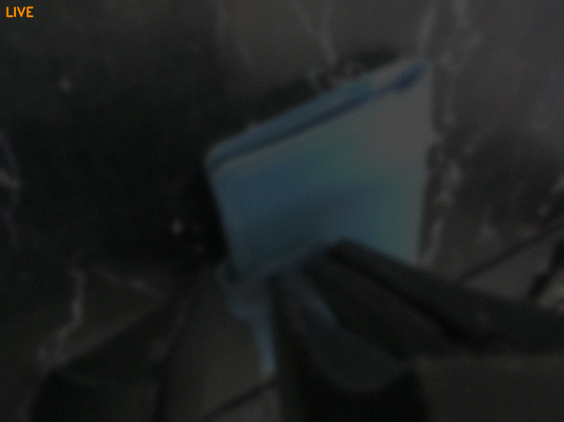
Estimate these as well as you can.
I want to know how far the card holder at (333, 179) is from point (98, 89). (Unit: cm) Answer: approx 6.8 cm
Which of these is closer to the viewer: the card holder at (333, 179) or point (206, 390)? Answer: I'd say the card holder at (333, 179).
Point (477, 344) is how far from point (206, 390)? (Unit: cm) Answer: The distance is about 12.6 cm.
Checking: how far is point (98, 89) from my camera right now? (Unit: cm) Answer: 9.8 cm.
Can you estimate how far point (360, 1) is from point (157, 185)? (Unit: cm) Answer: About 7.5 cm, straight-line.
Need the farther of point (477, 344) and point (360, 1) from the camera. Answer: Probably point (360, 1).
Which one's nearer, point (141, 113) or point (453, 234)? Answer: Should be point (141, 113).
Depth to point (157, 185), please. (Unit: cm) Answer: Roughly 12.0 cm from the viewpoint.
